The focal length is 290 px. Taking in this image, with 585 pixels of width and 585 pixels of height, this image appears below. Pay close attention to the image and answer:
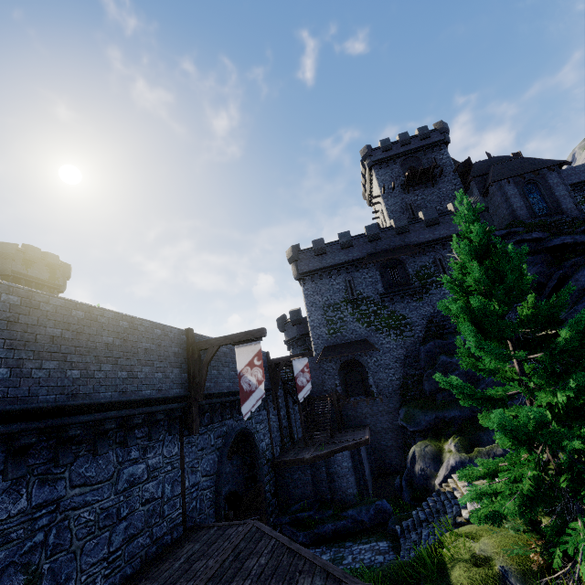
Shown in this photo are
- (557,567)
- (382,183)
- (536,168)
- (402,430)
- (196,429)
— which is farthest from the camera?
(382,183)

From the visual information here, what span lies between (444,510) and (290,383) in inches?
636

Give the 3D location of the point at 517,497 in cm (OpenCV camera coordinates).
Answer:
(410, 373, 532)

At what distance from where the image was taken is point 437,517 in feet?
40.6

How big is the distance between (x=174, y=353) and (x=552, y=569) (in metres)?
11.5

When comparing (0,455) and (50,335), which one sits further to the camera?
(50,335)

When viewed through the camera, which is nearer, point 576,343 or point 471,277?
point 576,343

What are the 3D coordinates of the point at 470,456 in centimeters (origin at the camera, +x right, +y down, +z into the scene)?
(877, 809, 1443)

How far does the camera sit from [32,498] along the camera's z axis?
240 inches

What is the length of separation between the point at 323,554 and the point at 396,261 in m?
25.3

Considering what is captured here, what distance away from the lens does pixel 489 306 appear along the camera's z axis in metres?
5.97

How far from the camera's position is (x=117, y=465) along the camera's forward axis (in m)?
8.14

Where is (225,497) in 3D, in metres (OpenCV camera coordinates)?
(-3.50, 10.68, 15.22)

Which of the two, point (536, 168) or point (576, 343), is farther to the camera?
point (536, 168)

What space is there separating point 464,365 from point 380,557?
35.8ft

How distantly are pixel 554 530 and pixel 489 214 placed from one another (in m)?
30.9

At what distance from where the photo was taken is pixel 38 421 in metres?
6.17

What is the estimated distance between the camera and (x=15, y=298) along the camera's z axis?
20.3 ft

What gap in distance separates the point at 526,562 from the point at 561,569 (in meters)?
0.57

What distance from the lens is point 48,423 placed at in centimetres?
631

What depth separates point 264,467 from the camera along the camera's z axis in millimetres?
17562

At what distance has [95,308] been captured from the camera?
26.4 ft

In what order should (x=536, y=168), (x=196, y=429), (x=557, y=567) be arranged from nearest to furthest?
(x=557, y=567) < (x=196, y=429) < (x=536, y=168)
